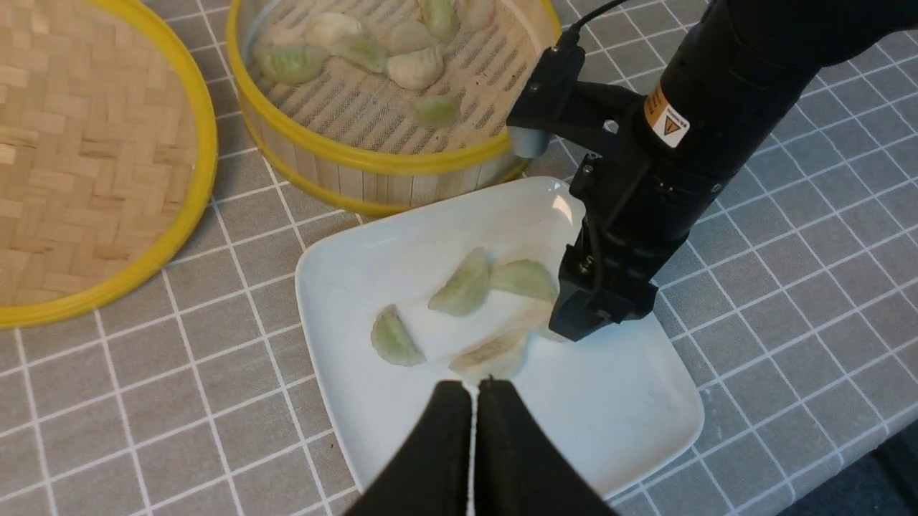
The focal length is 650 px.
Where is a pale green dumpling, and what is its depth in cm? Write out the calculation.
Position in the image: (393, 345)
Opposite edges: (378, 315), (407, 366)
Apparent size = √((407 - 378)² + (366 - 315)²) = 59 px
Actual size ≈ 3.9 cm
Depth = focal length × actual size / apparent size = 650 × 3.9 / 59 = 43.0 cm
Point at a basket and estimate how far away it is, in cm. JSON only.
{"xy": [377, 165], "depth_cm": 44.2}
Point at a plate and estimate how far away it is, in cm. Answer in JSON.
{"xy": [607, 389], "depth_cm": 45.3}
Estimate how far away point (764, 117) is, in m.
0.292
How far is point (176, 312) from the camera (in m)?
0.445
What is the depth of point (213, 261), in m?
0.466
